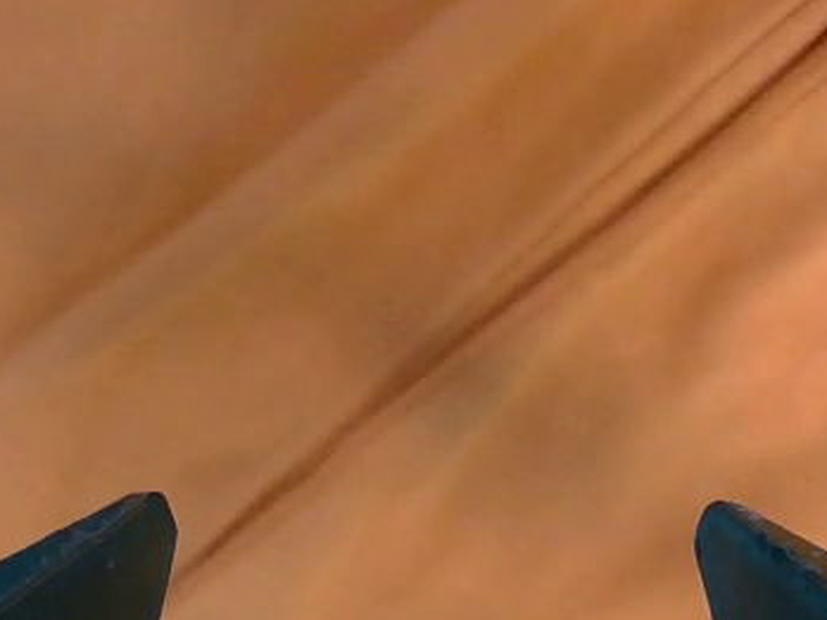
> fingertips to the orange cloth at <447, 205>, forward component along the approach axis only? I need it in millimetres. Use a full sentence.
The along-axis distance from the fingertips to the orange cloth at <447, 205> works out to 52 mm.
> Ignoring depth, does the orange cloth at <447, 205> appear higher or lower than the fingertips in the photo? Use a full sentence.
In the photo, the orange cloth at <447, 205> appears higher than the fingertips.
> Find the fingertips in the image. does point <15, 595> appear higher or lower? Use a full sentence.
Point <15, 595> is lower in the image.
